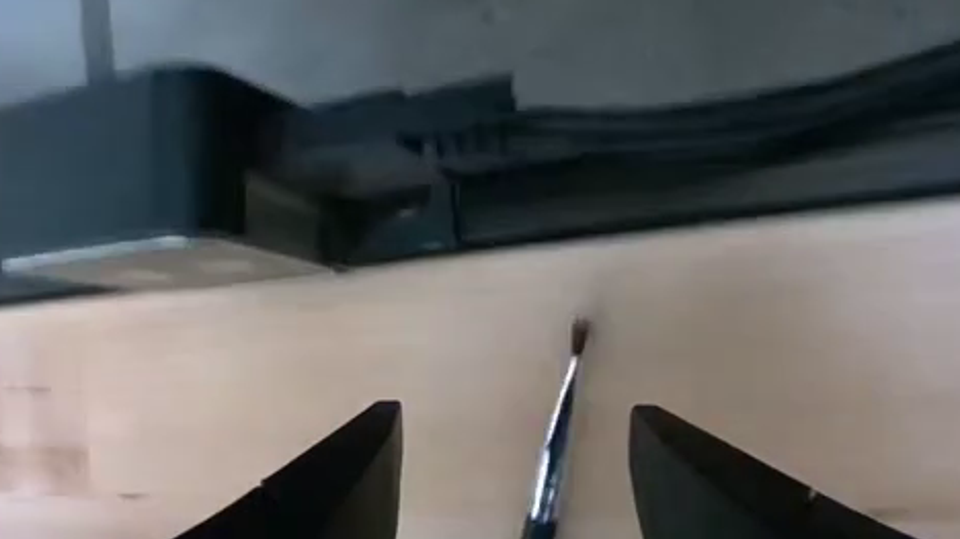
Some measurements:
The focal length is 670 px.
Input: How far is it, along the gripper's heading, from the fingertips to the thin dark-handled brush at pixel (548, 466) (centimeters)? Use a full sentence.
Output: Only counting the approach direction, the thin dark-handled brush at pixel (548, 466) is forward of the fingertip plane by 1.7cm.
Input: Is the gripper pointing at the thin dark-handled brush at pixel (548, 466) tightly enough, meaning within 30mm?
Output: yes
